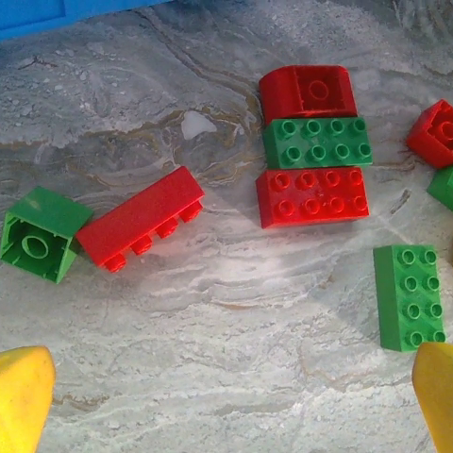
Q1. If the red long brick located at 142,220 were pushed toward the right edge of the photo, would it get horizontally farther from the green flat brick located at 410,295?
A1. No

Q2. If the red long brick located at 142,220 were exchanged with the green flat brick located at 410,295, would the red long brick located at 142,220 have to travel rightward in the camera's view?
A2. Yes

